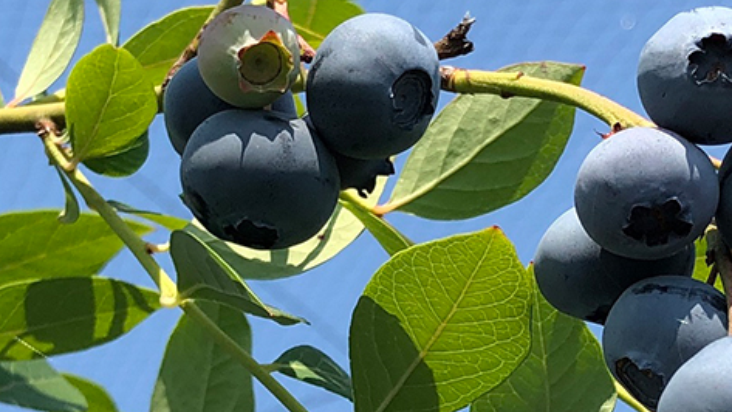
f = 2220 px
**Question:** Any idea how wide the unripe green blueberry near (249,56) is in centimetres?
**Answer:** 1.0 cm

